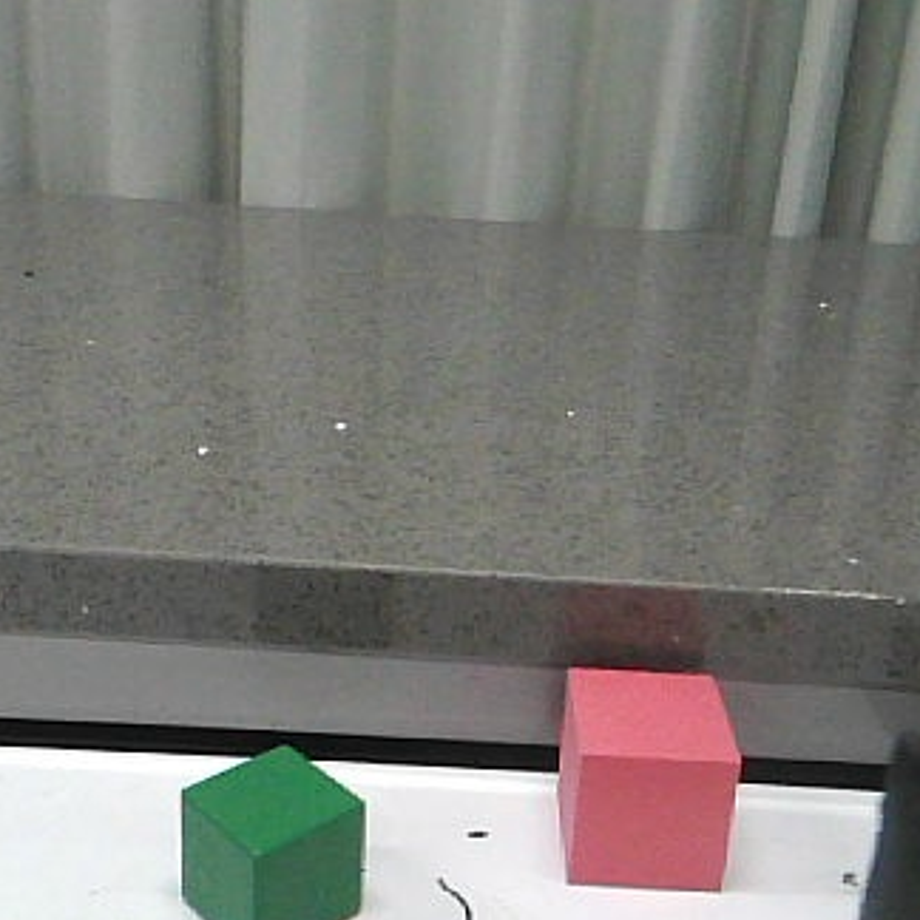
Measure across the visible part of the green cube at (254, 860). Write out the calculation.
True size ≈ 7.5 cm
Opposite edges: (186, 899), (359, 801)
Size in the image = √((359 − 186)² + (899 − 801)²) = 199 px
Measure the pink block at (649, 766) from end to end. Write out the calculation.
True size ≈ 8.0 cm
Opposite edges: (643, 884), (654, 674)
Size in the image = √((654 − 643)² + (884 − 674)²) = 210 px
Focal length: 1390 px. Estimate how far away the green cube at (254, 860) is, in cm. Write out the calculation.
Distance from the camera = focal length × true size / size in the image = 1390 × 7.5 / 199 = 52.4 cm
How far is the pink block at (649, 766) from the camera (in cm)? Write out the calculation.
Distance from the camera = focal length × true size / size in the image = 1390 × 8.0 / 210 = 53.0 cm
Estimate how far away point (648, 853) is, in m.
0.53
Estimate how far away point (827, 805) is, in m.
0.59
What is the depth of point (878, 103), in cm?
113.9
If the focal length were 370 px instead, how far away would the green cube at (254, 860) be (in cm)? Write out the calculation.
Distance from the camera = focal length × true size / size in the image = 370 × 7.5 / 199 = 13.9 cm
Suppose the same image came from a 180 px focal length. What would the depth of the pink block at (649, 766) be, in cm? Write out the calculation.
Distance from the camera = focal length × true size / size in the image = 180 × 8.0 / 210 = 6.9 cm
